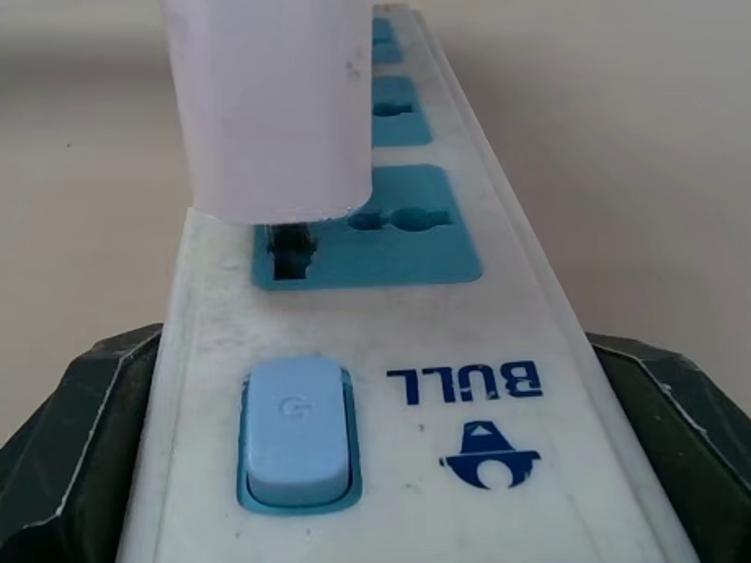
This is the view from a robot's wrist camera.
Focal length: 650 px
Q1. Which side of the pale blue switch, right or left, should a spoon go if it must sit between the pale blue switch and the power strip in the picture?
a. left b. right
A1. b

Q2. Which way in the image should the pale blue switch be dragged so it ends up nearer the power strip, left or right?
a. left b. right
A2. b

